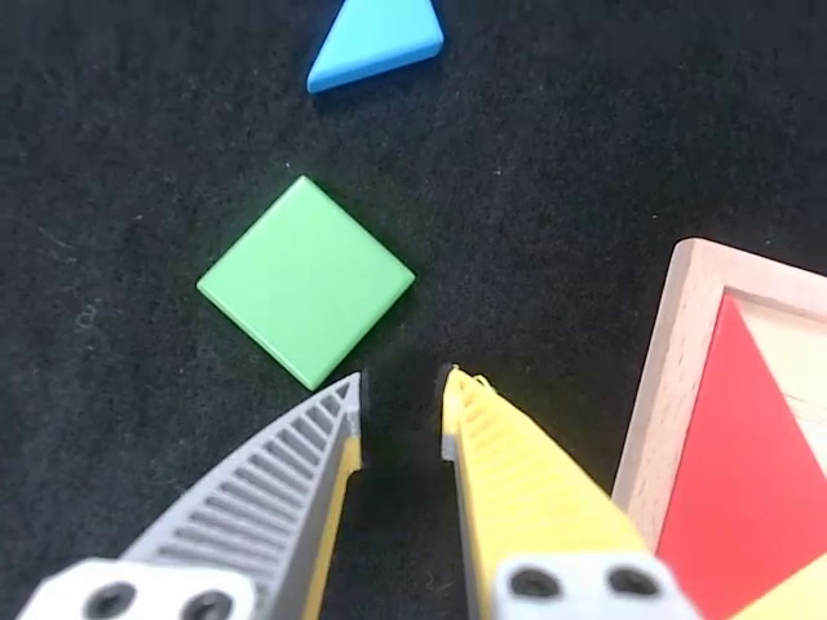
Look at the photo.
If you read the image row by row starting at the bottom edge, which of the green square or the blue triangle comes up first?
Answer: The green square
In OpenGL-style texture coordinates with v = 0 at the bottom of the image, which has the greater v, the blue triangle or the green square?
Answer: The blue triangle
